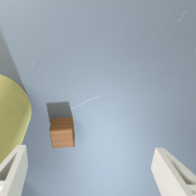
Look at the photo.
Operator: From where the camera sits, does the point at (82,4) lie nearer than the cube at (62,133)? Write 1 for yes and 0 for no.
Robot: 1
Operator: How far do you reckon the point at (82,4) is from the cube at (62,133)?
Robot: Around 4.4 inches.
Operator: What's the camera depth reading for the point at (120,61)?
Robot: Around 7.6 inches.
